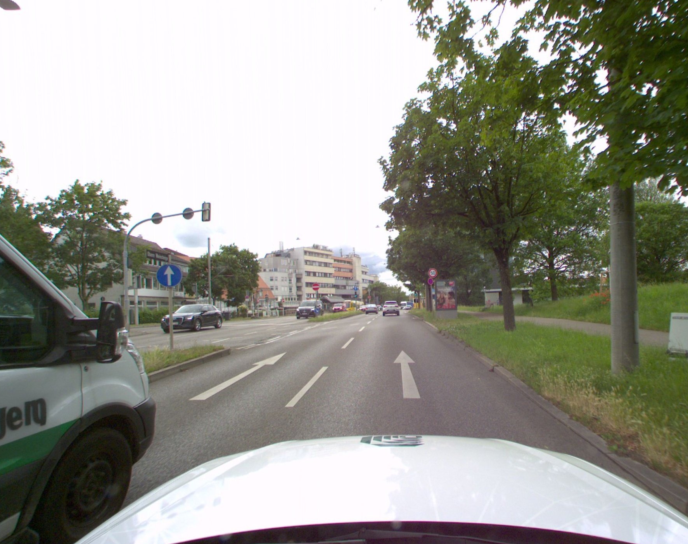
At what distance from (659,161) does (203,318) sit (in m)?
22.0

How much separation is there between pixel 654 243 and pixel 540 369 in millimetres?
43678

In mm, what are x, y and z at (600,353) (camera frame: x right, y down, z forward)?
(4841, 1515, 6522)

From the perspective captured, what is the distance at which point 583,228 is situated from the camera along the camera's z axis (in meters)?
23.7

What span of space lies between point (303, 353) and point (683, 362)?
8.19 meters

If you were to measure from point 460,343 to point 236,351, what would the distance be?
655cm

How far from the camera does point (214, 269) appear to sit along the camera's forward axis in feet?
174

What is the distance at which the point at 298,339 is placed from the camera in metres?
14.3

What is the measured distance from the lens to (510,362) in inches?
270

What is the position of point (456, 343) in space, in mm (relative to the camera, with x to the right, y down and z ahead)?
(3506, 2182, 11192)

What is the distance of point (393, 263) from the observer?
1388 inches

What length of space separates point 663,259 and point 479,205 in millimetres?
50311

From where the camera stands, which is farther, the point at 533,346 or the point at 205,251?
the point at 205,251

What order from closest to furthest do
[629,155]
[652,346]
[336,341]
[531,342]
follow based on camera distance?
[629,155] < [652,346] < [531,342] < [336,341]

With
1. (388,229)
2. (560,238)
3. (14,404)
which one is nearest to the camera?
(14,404)

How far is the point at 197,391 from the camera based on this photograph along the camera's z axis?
649cm

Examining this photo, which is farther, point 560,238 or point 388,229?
point 560,238

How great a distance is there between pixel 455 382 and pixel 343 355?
3946 mm

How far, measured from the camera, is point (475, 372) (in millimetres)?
7041

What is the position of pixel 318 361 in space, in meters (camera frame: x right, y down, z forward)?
(-0.58, 2.10, 8.96)

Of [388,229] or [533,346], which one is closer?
[533,346]

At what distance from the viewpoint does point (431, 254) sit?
26.6 metres

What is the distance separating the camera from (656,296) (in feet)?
43.8
